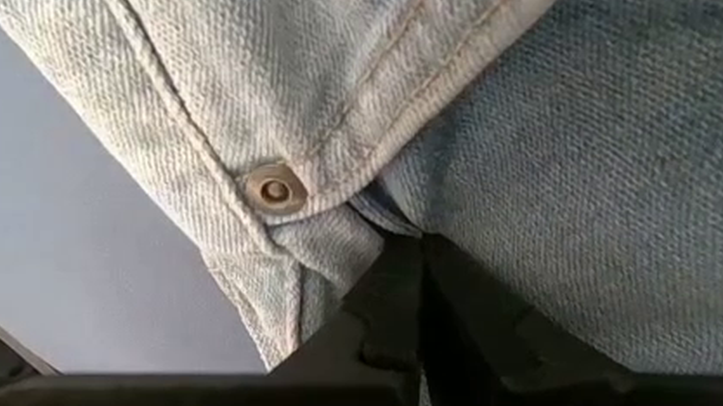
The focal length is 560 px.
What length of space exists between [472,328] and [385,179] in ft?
0.112

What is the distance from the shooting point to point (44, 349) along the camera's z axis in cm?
15.8

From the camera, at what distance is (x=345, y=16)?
85 millimetres

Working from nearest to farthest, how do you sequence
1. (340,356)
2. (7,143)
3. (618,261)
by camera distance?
(340,356) < (618,261) < (7,143)

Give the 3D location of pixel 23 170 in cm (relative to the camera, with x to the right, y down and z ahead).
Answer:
(-7.8, -0.8, 12.8)

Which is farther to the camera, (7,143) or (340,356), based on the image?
(7,143)

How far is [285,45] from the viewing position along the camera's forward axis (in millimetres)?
89

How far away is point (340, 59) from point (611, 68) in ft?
0.132

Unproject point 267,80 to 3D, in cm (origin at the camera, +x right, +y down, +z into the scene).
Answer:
(-1.5, -2.0, 9.1)

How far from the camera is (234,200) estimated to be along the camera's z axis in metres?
0.102

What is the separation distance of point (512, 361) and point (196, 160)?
6.6cm

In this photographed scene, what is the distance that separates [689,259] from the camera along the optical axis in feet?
0.285

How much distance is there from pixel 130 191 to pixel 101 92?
28 millimetres

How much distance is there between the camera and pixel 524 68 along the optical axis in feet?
0.270

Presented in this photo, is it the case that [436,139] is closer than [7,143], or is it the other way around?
[436,139]

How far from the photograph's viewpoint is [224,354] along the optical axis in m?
0.136

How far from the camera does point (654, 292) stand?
9.1 cm
